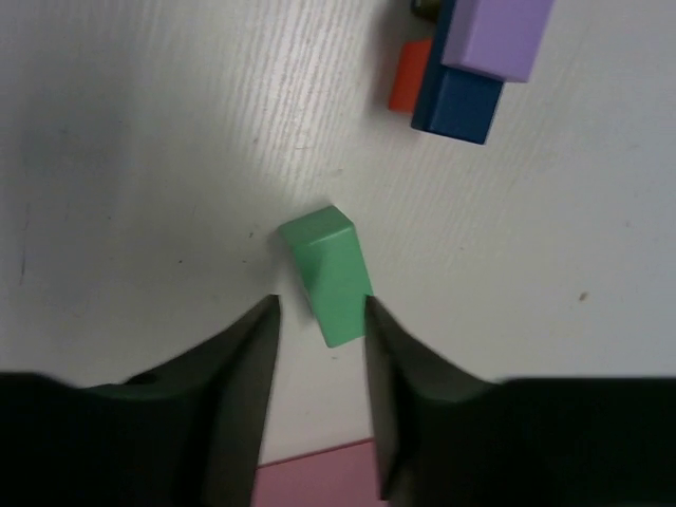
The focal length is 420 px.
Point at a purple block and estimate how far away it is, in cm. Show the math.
Pixel: (493, 37)
Edge pixels: (452, 21), (539, 43)
Apparent size = √((539 - 452)² + (43 - 21)²) = 90 px
Physical size ≈ 3.1 cm
Distance from the camera = focal length · physical size / apparent size = 420 · 3.1 / 90 = 14.5 cm
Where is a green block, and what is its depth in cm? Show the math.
Pixel: (322, 240)
Edge pixels: (306, 287), (363, 262)
Apparent size = √((363 - 306)² + (287 - 262)²) = 62 px
Physical size ≈ 2.8 cm
Distance from the camera = focal length · physical size / apparent size = 420 · 2.8 / 62 = 19.0 cm
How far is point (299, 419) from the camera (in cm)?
25.3
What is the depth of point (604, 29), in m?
0.212
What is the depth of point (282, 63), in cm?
17.4
